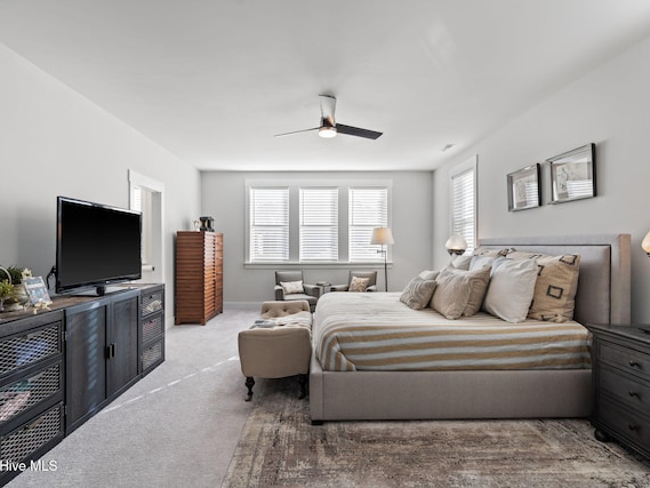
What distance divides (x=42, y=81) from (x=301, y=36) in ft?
6.90

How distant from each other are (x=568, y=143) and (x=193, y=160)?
510cm

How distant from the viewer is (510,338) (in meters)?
2.58

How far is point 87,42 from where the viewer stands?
7.96 ft

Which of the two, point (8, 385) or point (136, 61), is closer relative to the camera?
point (8, 385)

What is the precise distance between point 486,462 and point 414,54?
8.77ft

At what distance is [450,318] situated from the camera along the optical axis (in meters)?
2.92

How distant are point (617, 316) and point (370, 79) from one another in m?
2.54

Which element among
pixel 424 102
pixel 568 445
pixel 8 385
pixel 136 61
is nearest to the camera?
pixel 8 385

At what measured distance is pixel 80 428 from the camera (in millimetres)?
2457

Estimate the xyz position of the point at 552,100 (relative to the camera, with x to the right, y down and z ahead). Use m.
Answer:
(2.10, -1.33, 3.42)

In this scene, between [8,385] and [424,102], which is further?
[424,102]

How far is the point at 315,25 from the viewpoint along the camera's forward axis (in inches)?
89.8

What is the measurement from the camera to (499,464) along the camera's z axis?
2.06m

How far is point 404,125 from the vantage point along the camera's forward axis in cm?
427

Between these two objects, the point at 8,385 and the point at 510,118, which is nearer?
the point at 8,385

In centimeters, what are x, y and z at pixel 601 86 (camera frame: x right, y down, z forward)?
(213, -122, 286)

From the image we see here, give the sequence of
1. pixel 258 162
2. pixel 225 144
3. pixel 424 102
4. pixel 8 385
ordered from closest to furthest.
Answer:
pixel 8 385
pixel 424 102
pixel 225 144
pixel 258 162

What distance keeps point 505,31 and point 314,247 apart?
501 centimetres

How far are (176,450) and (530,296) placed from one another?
2.68 m

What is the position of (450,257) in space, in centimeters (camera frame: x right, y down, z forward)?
(207, 23, 609)

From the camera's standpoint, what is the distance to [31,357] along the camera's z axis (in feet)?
6.80

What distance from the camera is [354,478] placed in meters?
1.93
